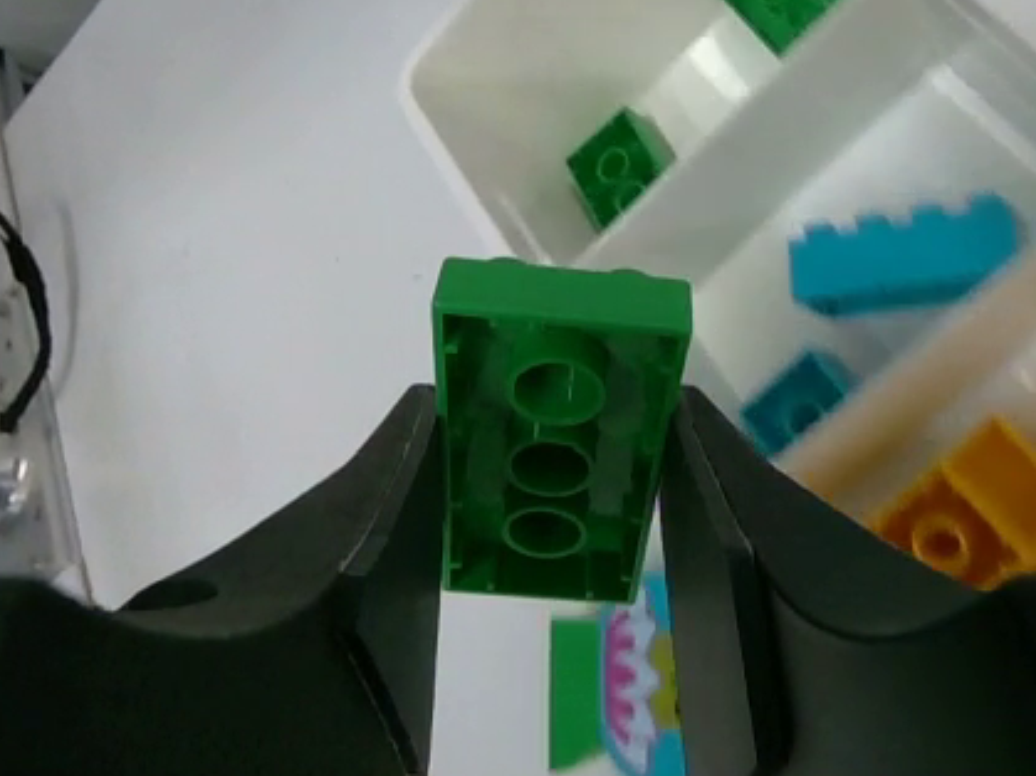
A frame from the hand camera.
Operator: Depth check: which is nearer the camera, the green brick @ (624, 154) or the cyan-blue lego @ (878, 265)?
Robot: cyan-blue lego
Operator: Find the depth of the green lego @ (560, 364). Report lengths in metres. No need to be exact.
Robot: 0.13
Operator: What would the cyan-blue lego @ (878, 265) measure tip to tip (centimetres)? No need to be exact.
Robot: 6
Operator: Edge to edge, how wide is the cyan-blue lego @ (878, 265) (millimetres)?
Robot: 24
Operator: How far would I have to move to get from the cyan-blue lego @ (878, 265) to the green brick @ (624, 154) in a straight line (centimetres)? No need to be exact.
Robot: 11
